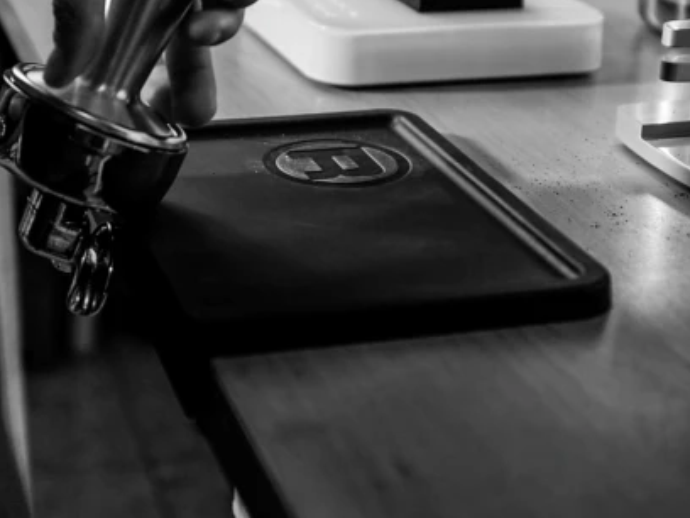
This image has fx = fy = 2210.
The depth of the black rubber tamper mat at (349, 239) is 87.5cm.
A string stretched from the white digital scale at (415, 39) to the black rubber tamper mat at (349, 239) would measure 28.0cm.
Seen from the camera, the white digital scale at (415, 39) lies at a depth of 113.8cm.
